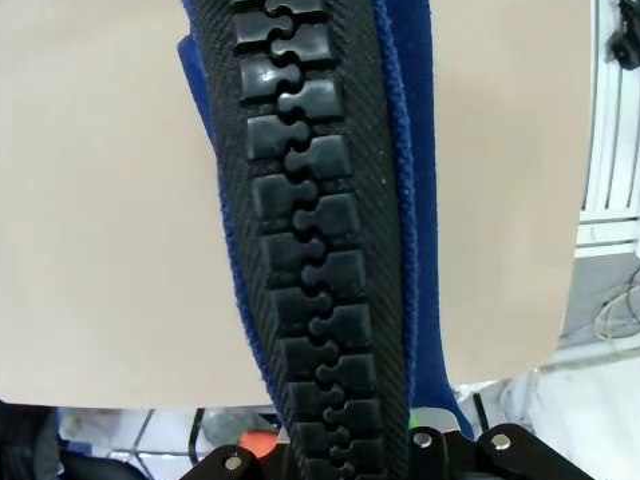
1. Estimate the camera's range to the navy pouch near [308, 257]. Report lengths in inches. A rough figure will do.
2 inches
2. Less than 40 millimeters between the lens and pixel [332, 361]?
no
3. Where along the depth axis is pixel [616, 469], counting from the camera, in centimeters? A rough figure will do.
114 centimeters
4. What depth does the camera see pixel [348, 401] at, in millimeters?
66 millimeters
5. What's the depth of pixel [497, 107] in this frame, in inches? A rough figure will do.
12 inches
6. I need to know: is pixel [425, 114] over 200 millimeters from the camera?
no
